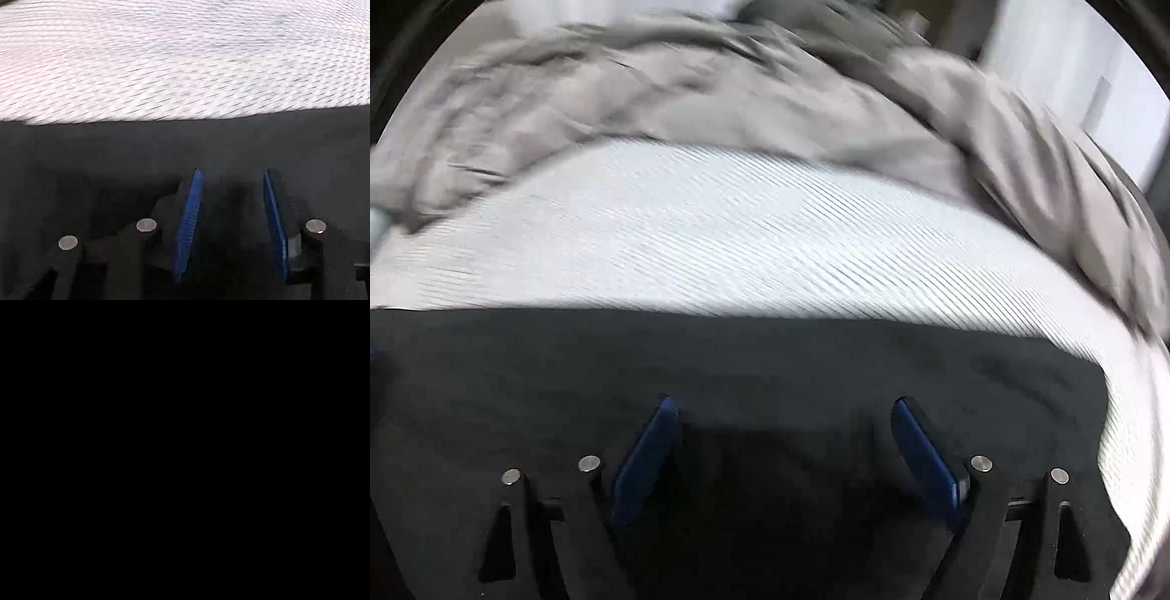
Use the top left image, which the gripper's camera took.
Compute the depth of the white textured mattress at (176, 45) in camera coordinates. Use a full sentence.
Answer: The z-distance from the camera to the white textured mattress at (176, 45) is 0.247 metres.
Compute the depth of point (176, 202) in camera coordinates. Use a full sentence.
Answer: The z-distance from the camera to point (176, 202) is 0.099 metres.
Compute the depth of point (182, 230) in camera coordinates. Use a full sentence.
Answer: The z-distance from the camera to point (182, 230) is 0.085 metres.
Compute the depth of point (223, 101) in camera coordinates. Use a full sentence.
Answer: The z-distance from the camera to point (223, 101) is 0.212 metres.
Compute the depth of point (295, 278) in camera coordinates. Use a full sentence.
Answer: The z-distance from the camera to point (295, 278) is 0.067 metres.
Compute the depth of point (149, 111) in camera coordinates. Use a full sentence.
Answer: The z-distance from the camera to point (149, 111) is 0.206 metres.
